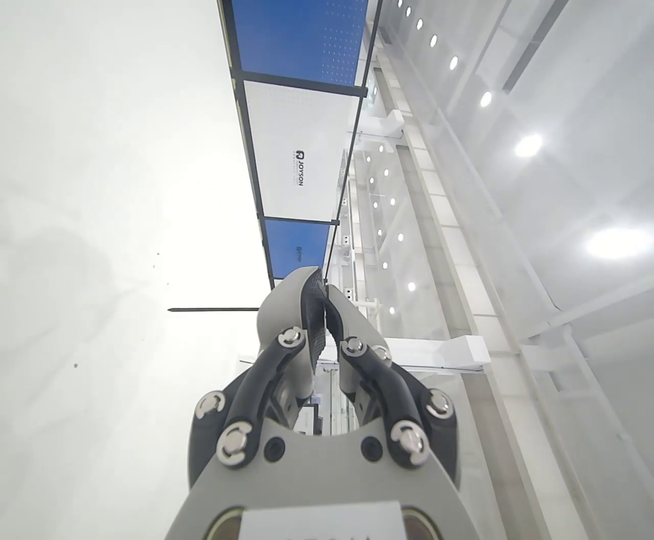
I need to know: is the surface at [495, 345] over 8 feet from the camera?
yes
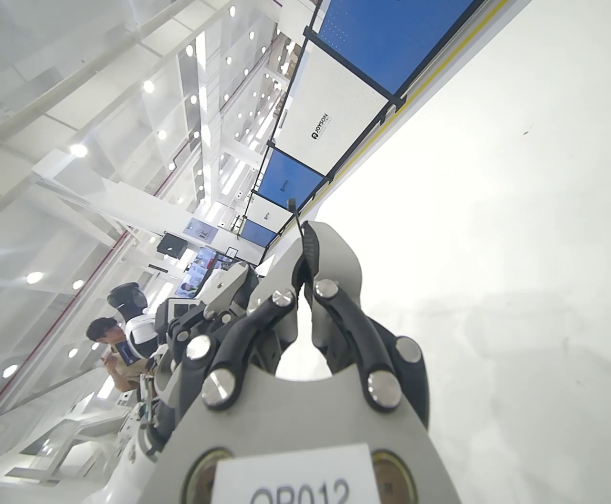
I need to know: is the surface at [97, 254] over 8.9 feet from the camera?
yes
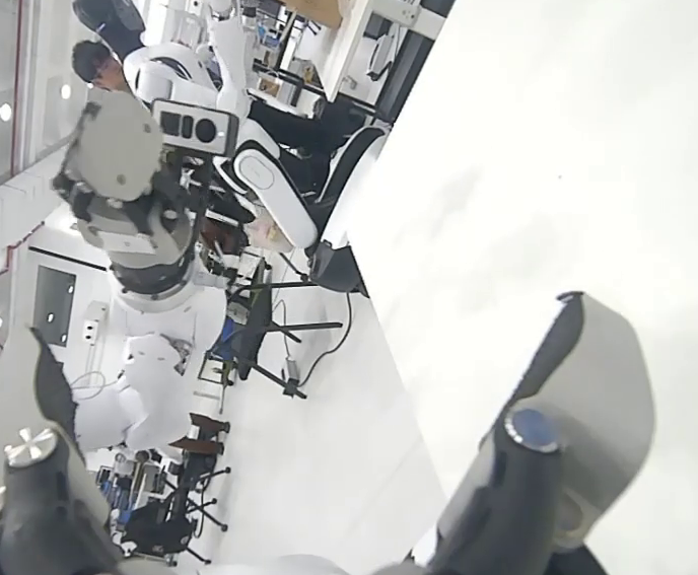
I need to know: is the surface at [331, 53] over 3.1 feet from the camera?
yes
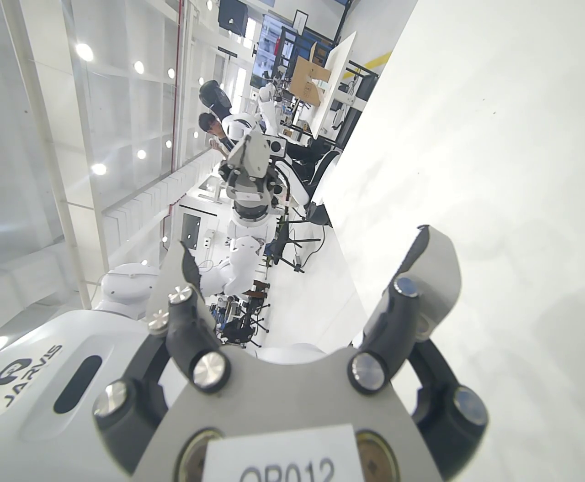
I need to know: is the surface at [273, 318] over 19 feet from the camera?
no
